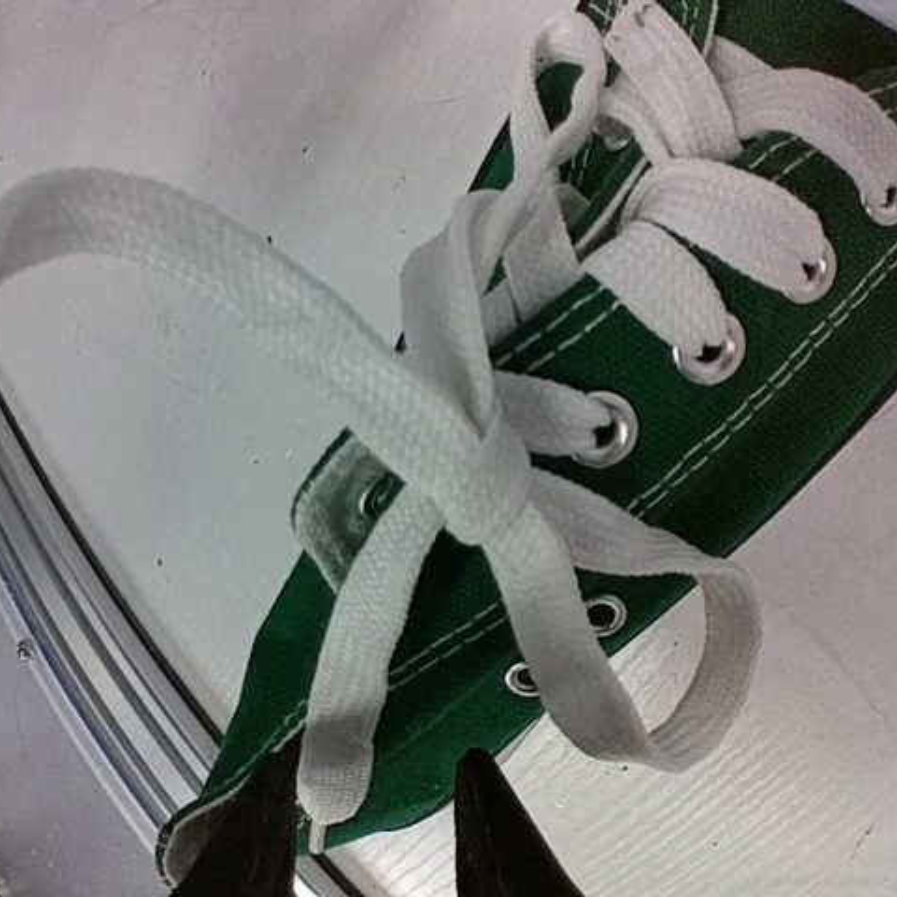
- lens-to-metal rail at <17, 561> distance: 28.1 centimetres.
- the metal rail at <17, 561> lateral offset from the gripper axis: Left by 17.9 centimetres.
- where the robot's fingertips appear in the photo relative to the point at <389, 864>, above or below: Above.
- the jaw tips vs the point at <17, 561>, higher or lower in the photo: Lower.
